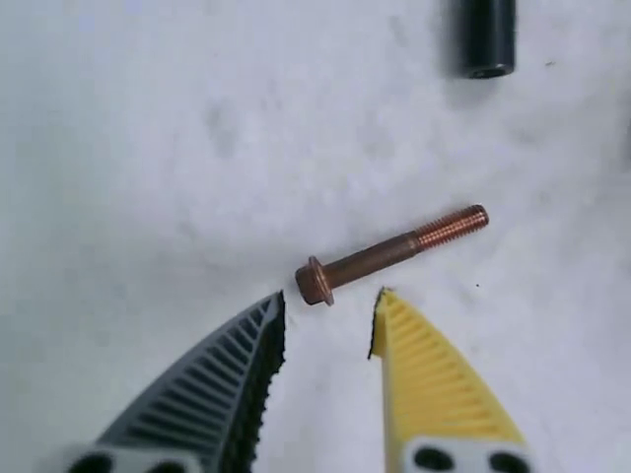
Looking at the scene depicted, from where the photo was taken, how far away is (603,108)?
157 mm

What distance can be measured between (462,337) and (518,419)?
40mm

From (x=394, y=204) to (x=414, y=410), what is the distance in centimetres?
9.6

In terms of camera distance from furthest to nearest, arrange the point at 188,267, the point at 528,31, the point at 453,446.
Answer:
the point at 188,267 → the point at 528,31 → the point at 453,446

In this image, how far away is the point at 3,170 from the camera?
192 millimetres

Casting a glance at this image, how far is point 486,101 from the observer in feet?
0.53

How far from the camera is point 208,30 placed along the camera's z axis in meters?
0.17

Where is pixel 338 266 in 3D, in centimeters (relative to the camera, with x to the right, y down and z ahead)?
(0.8, 1.1, 17.0)

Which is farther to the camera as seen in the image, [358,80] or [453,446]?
[358,80]

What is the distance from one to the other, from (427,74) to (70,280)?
0.17 meters

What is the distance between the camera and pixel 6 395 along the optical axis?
0.21 metres

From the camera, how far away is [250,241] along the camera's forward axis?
18.0 cm

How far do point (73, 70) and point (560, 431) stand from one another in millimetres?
242

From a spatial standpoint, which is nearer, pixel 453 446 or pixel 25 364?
pixel 453 446

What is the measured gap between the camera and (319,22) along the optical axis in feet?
0.55

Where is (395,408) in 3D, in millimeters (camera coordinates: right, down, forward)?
(16, 34, 88)

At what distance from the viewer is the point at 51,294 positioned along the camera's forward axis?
196mm

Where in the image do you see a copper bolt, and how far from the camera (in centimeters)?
[390, 254], 16.5 centimeters
